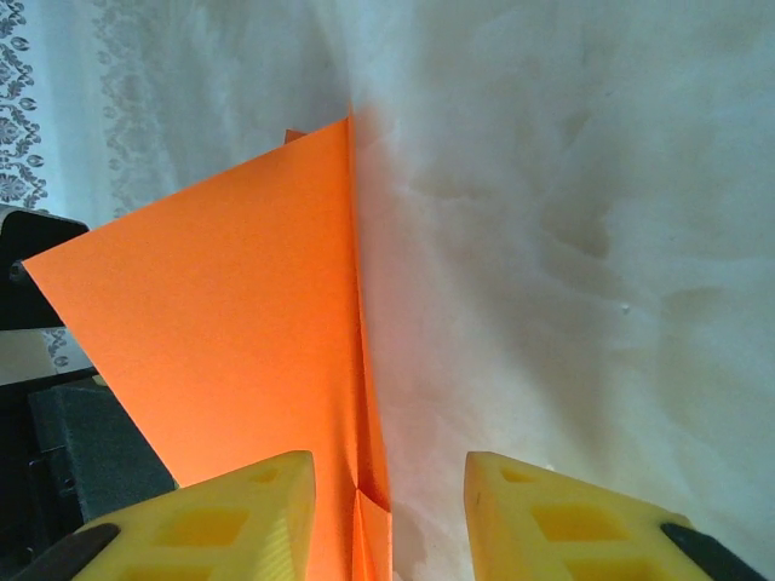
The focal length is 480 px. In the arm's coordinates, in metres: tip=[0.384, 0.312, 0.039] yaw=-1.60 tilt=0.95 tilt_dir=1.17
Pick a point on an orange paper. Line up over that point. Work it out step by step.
Orange paper: pixel (224, 393)
Going straight down, the gripper lands at: (480, 438)
Offset right in the image ~ -0.054 m
Offset up in the image ~ 0.004 m
Image right, in the arm's axes = (cos(yaw), sin(yaw)) = (cos(-1.60), sin(-1.60)) = (-0.029, -1.000)
Image up, in the arm's axes = (-sin(yaw), cos(yaw)) = (1.000, -0.029)
Move = offset right * image right + offset up * image up = -0.054 * (-0.029, -1.000) + 0.004 * (1.000, -0.029) = (0.006, 0.054) m
Goal = tip + move = (0.384, 0.312) + (0.006, 0.054) = (0.390, 0.366) m
Distance to move = sqrt(0.006**2 + 0.054**2) = 0.054 m
Lined up before moving (within 0.02 m)? 0.054 >= 0.02, so no
